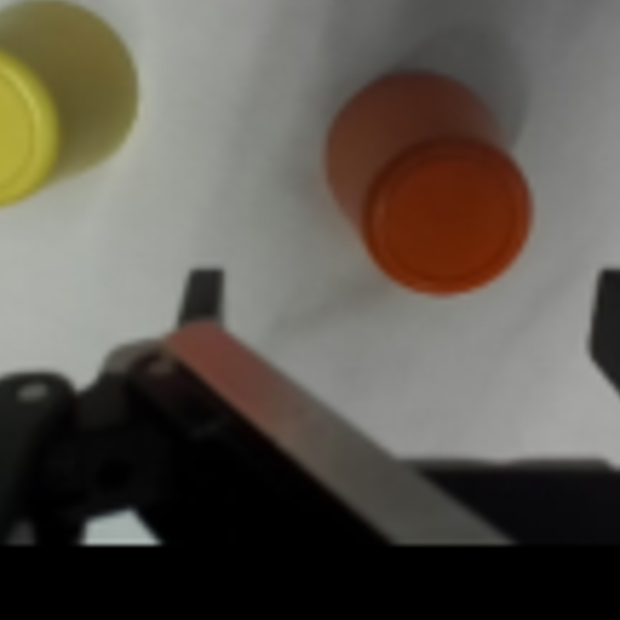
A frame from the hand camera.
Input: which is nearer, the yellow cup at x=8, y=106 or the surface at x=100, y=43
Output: yellow cup at x=8, y=106
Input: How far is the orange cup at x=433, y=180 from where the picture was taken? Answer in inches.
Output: 9
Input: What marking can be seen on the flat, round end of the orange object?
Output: A circular rim or ring
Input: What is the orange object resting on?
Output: The orange object is resting on a white surface.
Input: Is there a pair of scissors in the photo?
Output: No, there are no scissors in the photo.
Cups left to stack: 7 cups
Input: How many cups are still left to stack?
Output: 7 cups
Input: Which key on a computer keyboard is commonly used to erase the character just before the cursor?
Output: The Backspace key
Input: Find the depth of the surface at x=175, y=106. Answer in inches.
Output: 12
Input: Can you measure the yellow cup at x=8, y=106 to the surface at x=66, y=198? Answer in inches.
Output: 4
